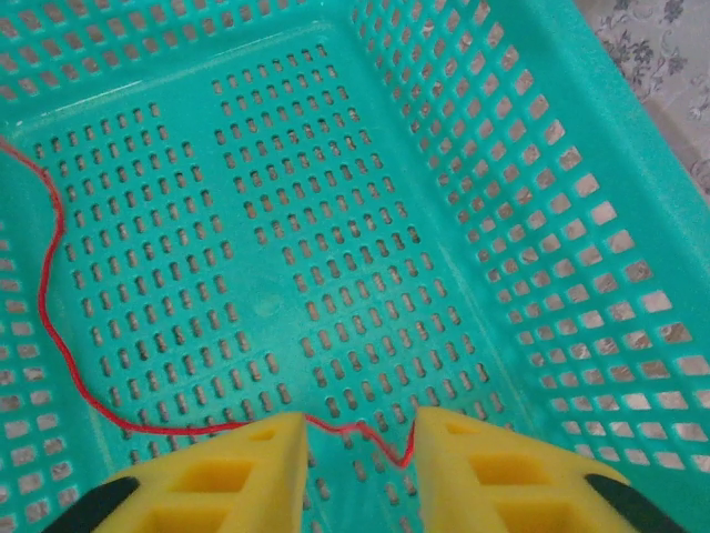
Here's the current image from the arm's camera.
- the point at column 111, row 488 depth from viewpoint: 6 centimetres
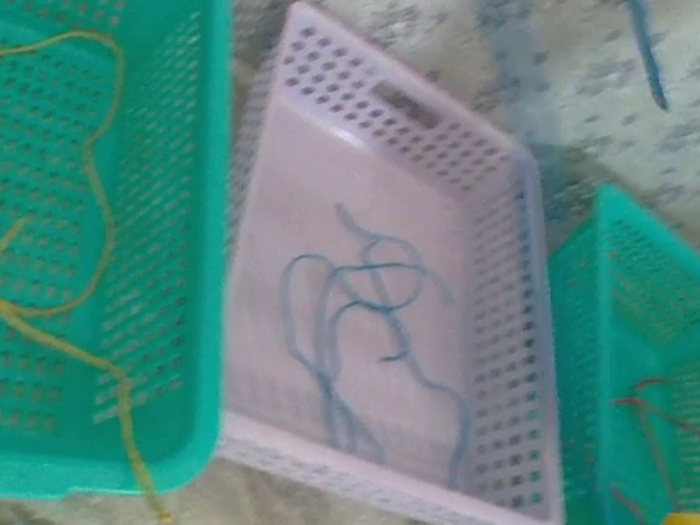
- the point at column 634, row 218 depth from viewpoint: 63 centimetres
